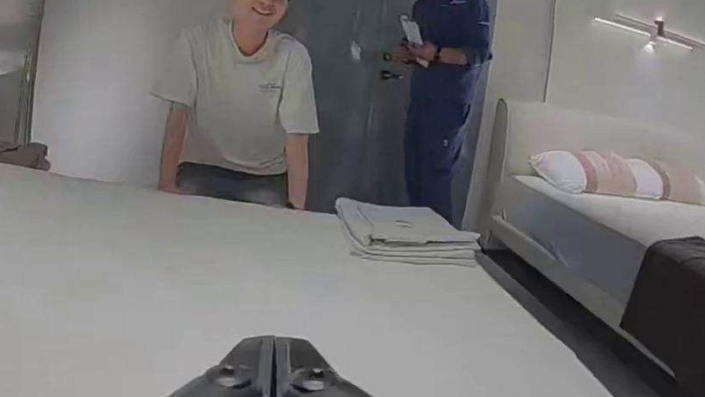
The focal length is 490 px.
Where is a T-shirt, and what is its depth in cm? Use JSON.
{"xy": [250, 101], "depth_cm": 149.6}
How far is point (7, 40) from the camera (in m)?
2.403
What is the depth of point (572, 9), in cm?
284.9
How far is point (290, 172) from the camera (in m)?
1.543
